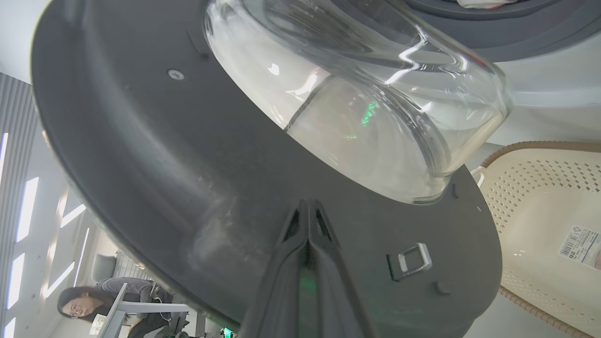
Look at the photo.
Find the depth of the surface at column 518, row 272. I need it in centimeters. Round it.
37 cm
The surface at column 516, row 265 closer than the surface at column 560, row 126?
no
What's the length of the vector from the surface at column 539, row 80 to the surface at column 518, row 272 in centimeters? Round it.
31 cm
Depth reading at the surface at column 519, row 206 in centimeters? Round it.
37 cm
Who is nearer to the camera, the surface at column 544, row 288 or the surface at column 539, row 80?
the surface at column 539, row 80
